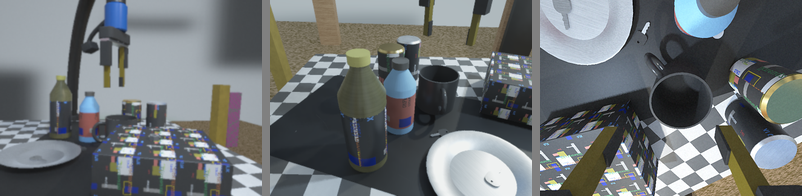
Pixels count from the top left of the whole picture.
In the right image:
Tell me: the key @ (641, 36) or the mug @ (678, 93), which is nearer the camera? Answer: key
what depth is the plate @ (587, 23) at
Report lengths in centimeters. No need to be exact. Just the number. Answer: 23
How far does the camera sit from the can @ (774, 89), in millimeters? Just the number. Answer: 151
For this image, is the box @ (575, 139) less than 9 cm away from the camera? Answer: nope
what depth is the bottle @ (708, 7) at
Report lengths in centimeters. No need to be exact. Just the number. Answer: 10
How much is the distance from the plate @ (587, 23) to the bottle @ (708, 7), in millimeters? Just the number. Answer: 219
